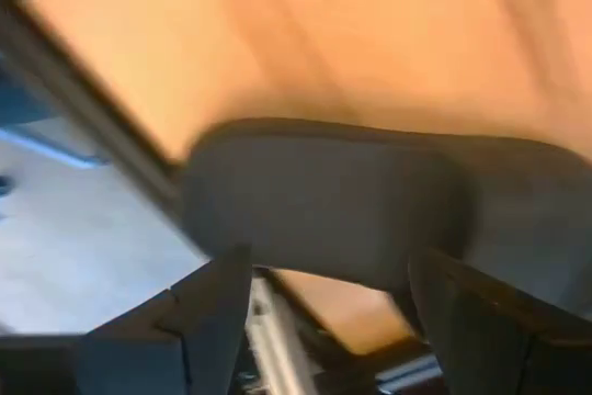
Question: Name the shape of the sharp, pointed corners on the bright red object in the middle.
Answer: The object in the middle is dark grey with rounded corners

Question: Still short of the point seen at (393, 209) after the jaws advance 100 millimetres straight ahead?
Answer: no

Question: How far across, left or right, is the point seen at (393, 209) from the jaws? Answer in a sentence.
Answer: To be in line with the point seen at (393, 209), the fingertips should slide 31 millimetres to the right.

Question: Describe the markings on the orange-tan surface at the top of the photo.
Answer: Faint darker streaks

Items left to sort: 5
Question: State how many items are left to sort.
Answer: 5 items

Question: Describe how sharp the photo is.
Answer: Blurry

